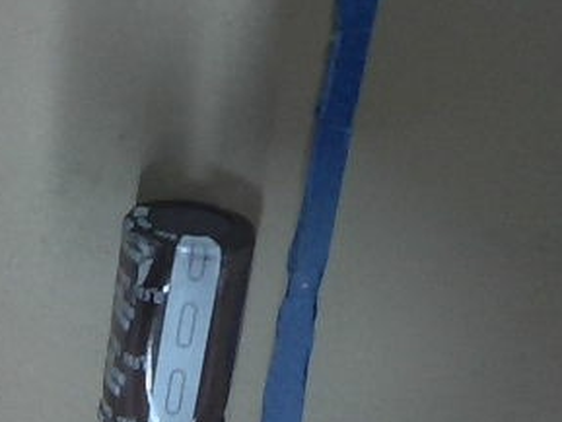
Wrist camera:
- how about the capacitor near [172, 325], is it farther than 4 in from the camera
Return JSON.
- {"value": true}
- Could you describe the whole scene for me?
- The view shows a plain, dull beige surface in dim light, with soft shadows toward the upper left. A dark cylinder with a pale stripe and printed markings runs off the bottom edge, and a blue strip with uneven edges crosses the view from top to bottom.
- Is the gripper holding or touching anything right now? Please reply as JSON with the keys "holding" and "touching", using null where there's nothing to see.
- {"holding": null, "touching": null}
- Roughly how far is pixel [218, 125] from the capacitor near [172, 325] in the actual scene in inches? Return JSON.
- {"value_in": 1.9}
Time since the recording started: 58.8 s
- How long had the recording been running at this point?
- 58.8 seconds
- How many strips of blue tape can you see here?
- There is one strip of blue tape.
